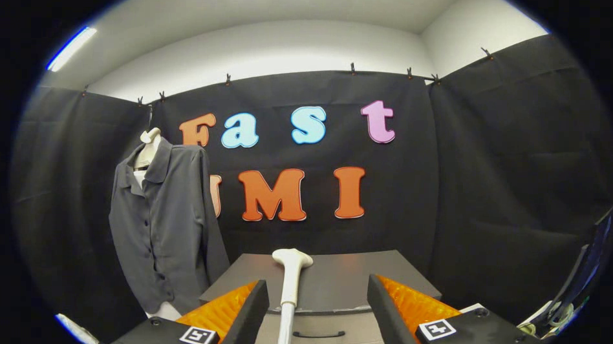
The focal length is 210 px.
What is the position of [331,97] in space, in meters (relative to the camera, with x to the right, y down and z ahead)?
(0.150, -0.540, 1.230)

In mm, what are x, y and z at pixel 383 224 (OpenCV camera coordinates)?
(476, 363, 1183)

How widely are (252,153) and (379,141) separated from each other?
0.77 metres

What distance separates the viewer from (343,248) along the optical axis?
1.20 m

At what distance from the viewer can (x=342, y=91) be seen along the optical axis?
1226 mm

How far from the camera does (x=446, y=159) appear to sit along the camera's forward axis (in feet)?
3.50

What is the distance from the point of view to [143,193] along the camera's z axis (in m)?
0.52

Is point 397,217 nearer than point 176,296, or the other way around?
point 176,296

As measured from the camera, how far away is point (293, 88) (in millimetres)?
1242

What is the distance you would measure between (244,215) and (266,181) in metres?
0.29

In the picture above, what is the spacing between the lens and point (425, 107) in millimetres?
1149

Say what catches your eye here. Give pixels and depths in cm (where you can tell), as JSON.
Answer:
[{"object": "steamer", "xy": [290, 278]}, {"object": "cabinet", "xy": [323, 278]}, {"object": "shirt", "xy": [165, 226], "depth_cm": 50.2}]

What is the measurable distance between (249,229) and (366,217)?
735mm

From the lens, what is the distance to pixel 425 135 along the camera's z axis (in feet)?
3.73

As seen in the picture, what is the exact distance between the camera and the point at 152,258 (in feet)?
1.56

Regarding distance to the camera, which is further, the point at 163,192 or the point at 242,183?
the point at 242,183

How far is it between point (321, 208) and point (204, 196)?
79.6 centimetres
